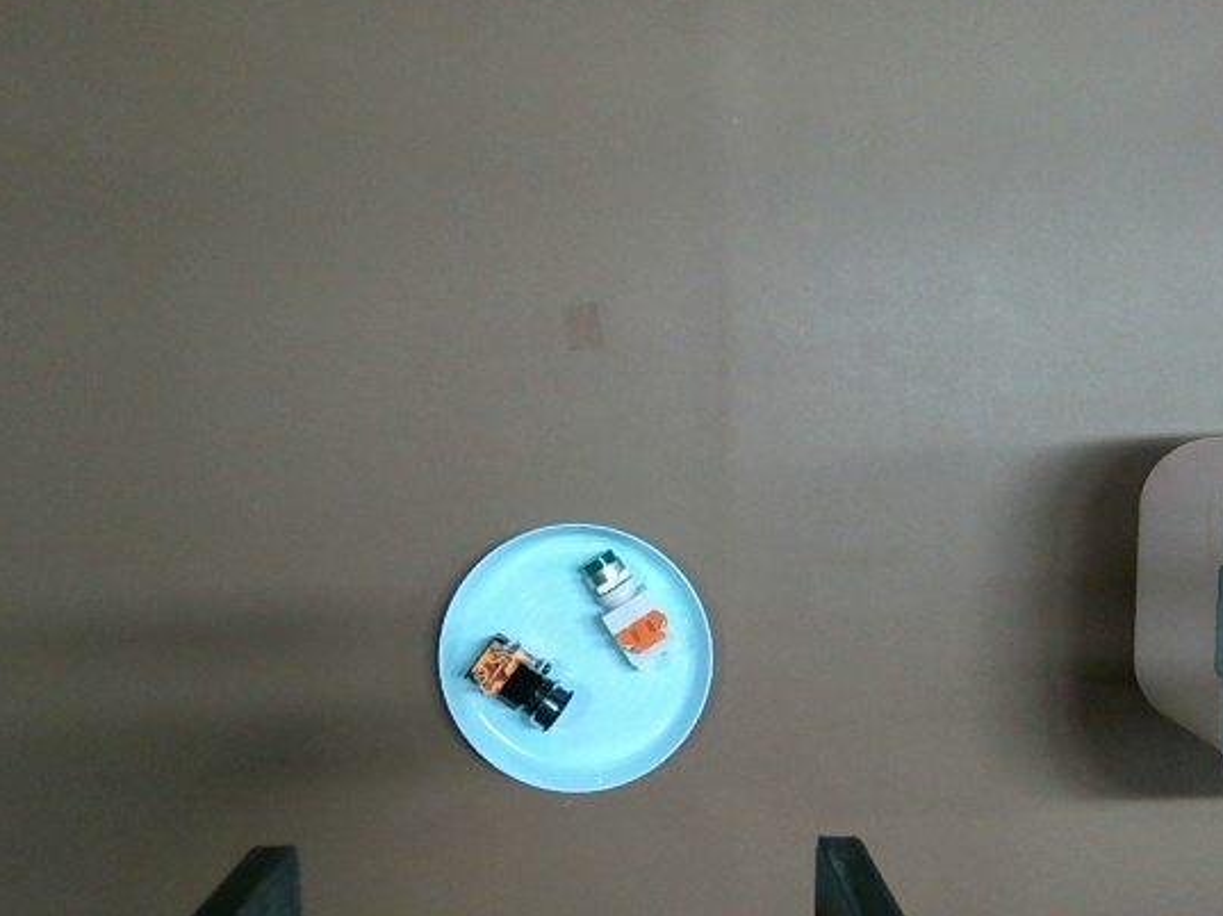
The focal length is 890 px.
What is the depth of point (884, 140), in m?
0.580
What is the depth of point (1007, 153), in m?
0.582
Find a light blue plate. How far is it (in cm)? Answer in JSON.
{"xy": [625, 721], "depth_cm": 61.2}
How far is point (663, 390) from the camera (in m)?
0.593
